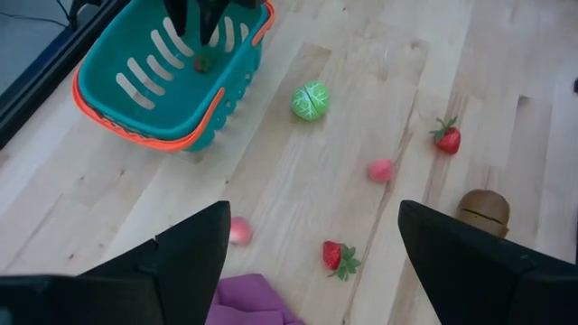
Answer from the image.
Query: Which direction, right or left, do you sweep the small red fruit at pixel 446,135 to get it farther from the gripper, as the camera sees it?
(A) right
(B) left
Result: (A)
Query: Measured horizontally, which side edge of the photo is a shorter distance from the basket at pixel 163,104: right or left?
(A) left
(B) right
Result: (A)
